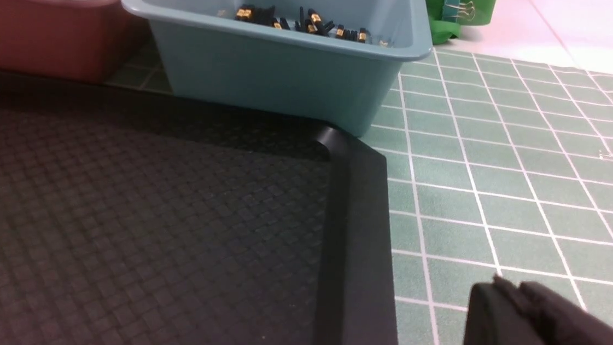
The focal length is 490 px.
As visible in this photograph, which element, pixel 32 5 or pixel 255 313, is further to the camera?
pixel 32 5

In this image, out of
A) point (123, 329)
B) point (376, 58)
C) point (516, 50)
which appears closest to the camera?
point (123, 329)

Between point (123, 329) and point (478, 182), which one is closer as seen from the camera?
point (123, 329)

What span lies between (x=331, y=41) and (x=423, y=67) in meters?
0.236

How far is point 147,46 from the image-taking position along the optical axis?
1.609 ft

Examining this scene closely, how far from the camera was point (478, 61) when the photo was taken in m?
0.581

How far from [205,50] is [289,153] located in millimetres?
95

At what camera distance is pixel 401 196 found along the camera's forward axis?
35.5 cm

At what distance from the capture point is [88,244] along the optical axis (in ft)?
0.936

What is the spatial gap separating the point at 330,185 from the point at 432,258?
0.086 meters

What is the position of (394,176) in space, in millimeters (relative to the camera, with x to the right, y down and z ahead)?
(67, 3, 374)

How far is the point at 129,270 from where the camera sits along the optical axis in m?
0.272

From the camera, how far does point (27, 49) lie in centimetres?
39.4

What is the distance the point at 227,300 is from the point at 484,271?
0.157 m

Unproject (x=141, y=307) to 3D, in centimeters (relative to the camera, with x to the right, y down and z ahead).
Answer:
(-8.3, 6.8, 25.3)

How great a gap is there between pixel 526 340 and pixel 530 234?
0.274 meters

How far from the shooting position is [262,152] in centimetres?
37.3

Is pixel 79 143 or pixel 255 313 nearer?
pixel 255 313

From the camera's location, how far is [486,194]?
366 mm

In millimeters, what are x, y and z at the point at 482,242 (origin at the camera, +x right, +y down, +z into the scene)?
(116, 47, 323)

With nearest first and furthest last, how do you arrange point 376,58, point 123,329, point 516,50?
1. point 123,329
2. point 376,58
3. point 516,50

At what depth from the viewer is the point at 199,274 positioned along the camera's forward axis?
0.274 m

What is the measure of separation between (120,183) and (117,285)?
8.8cm
